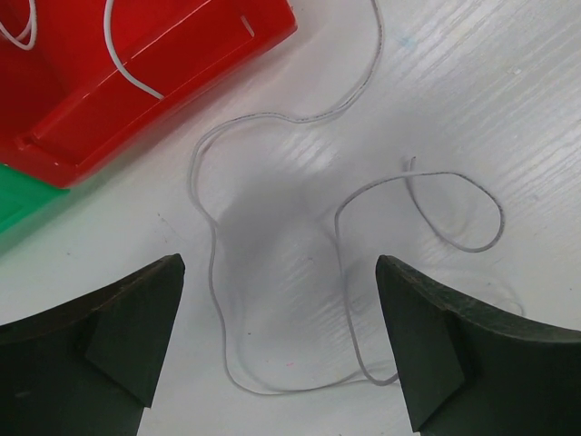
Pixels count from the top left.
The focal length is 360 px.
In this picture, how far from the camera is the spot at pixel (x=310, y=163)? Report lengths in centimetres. roughly 16.4cm
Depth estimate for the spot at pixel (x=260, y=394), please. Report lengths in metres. roughly 0.197m
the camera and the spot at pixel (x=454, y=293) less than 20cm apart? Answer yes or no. yes
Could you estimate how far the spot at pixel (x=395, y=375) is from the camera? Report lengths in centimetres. roughly 18.0cm
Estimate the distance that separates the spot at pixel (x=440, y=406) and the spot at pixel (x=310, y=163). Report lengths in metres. roughly 0.109m
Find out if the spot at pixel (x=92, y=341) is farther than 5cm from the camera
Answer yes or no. yes
